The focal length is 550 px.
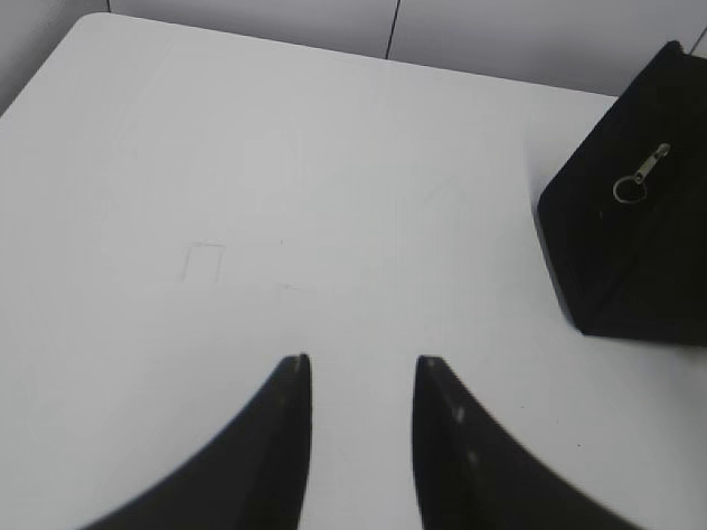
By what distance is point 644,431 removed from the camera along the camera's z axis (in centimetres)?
35.7

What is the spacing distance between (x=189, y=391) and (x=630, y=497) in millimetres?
269

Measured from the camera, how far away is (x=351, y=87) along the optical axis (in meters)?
0.585

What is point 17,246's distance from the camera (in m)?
0.389

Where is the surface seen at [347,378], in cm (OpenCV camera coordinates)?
(-0.4, 7.3, 35.7)

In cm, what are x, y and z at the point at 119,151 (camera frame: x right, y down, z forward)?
(-19.8, -9.6, 46.6)

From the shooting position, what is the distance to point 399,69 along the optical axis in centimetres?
62.3

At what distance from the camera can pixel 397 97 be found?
0.583m

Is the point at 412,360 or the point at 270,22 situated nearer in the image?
the point at 412,360

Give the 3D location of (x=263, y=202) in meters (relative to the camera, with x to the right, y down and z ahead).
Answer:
(-0.074, -0.051, 0.452)

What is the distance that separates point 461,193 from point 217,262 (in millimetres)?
224

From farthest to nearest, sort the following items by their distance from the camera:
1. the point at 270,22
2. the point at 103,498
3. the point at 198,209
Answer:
the point at 270,22
the point at 198,209
the point at 103,498

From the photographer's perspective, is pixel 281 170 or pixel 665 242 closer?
pixel 665 242

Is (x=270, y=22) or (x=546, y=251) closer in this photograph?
(x=546, y=251)

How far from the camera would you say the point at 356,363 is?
1.197 feet

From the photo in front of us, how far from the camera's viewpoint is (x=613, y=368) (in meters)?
0.386

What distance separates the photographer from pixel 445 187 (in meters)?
0.494

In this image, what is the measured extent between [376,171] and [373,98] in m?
0.119

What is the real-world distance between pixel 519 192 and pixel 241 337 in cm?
28.6

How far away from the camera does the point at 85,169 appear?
0.447 meters

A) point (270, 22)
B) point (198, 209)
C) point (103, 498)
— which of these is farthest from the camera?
point (270, 22)

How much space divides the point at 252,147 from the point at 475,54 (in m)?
0.348

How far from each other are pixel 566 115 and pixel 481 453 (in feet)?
1.925
